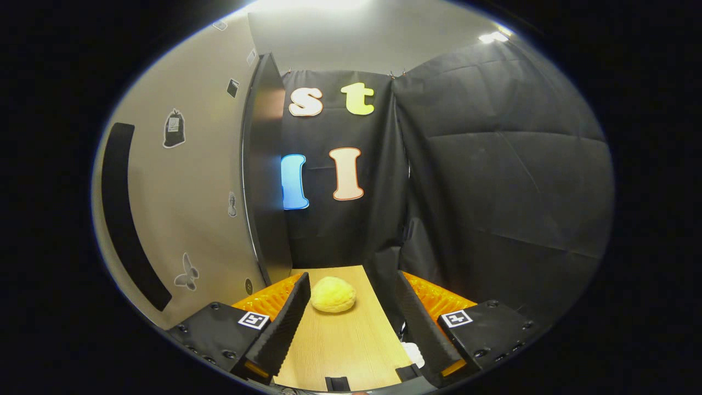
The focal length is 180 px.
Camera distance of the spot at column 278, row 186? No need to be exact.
0.53 meters.
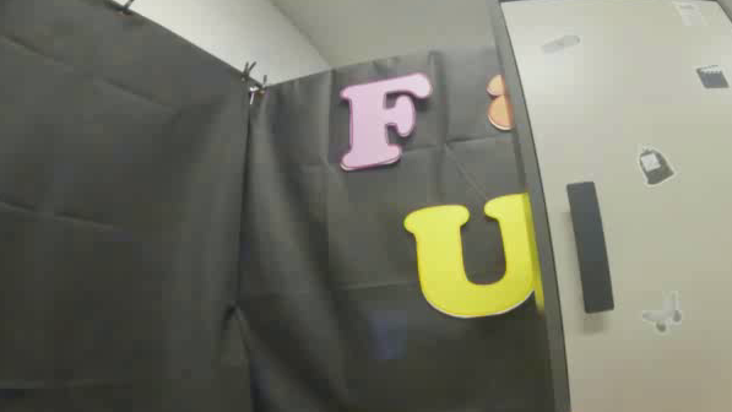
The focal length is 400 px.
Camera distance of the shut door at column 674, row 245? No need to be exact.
0.36 meters.
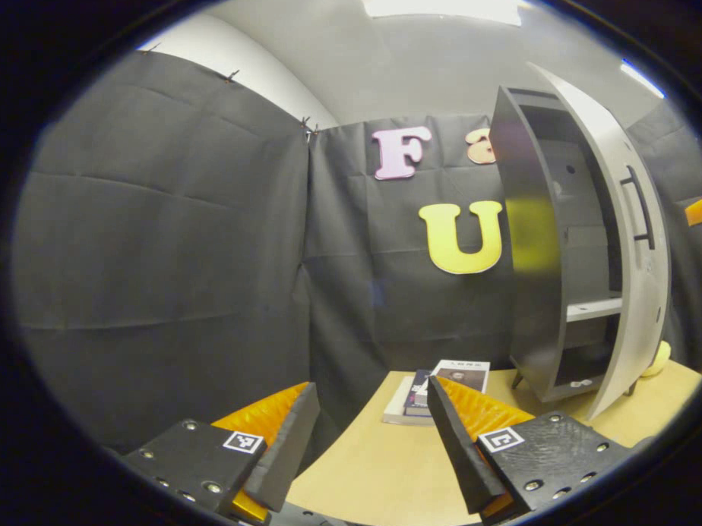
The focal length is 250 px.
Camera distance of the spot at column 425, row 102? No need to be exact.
2.01 meters.
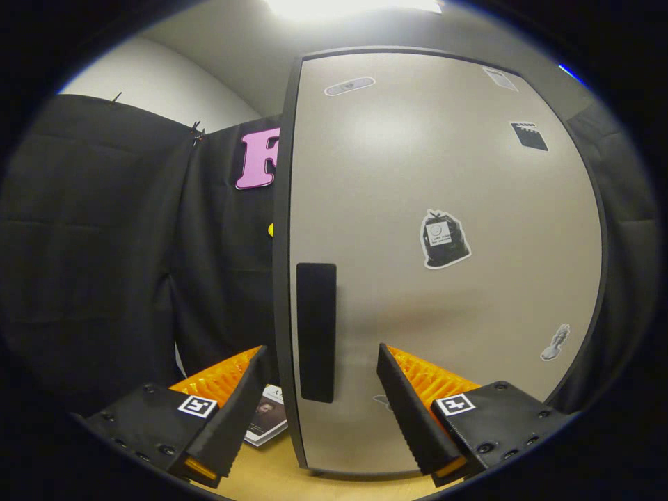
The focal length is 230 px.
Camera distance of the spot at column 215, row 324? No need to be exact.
0.60 meters.
